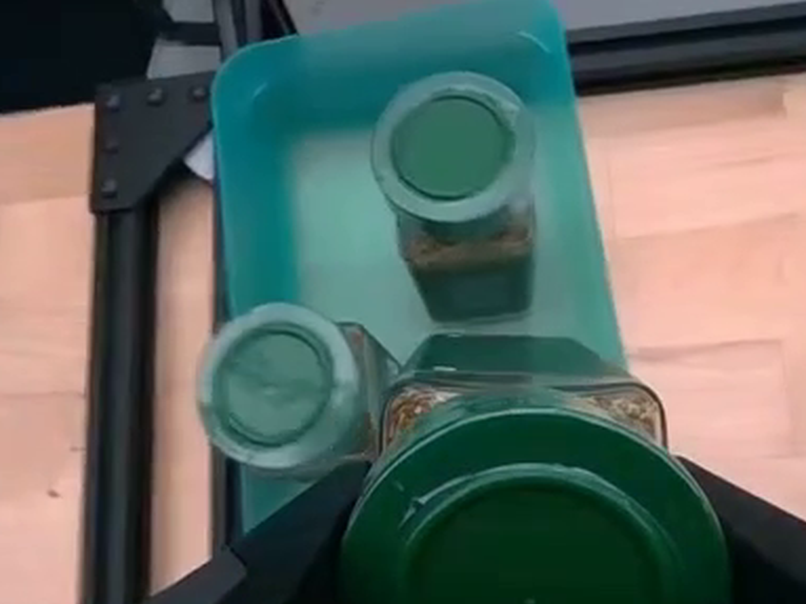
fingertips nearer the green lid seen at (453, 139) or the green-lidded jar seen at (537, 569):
The green-lidded jar
